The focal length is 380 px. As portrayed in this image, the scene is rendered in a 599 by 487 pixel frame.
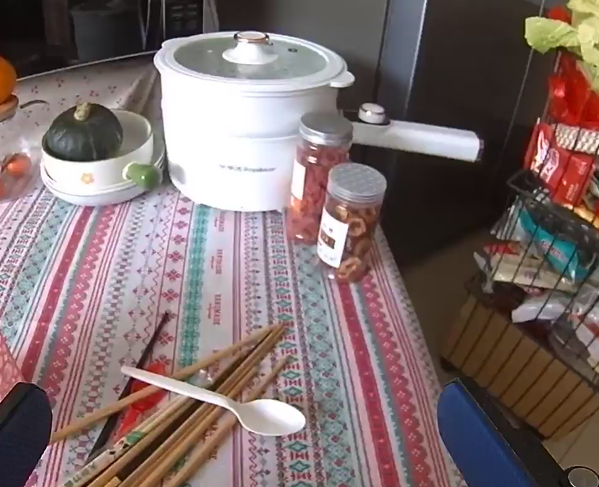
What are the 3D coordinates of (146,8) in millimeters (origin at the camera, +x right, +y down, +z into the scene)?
(-246, -395, 660)

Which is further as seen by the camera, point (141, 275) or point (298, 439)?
point (141, 275)

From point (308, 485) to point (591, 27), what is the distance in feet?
1.635

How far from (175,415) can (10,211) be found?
38.4cm

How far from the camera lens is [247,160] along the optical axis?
1.694 ft

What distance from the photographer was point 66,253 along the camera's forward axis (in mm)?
483

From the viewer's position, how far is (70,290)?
0.440 meters

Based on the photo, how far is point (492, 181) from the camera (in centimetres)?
107.4

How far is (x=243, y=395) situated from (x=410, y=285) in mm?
658

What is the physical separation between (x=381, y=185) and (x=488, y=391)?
1.647 ft

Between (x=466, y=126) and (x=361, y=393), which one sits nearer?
(x=361, y=393)

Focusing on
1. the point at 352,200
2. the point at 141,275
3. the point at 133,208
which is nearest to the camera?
the point at 352,200

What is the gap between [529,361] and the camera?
64.4cm

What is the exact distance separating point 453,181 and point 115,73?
2.313 ft

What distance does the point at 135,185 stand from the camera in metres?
0.550

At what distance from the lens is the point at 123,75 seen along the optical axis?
737 mm

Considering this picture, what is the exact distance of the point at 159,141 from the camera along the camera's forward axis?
58.8 centimetres

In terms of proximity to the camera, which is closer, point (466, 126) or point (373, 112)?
point (373, 112)

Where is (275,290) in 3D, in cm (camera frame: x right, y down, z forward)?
(-2.5, 5.0, 48.4)

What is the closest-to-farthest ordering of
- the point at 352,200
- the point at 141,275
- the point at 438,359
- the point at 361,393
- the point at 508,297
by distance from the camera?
the point at 361,393 < the point at 352,200 < the point at 141,275 < the point at 508,297 < the point at 438,359

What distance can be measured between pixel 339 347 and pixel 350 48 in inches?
20.93

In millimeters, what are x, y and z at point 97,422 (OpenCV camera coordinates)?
(-164, 150, 331)

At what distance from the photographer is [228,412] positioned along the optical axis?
36.2cm
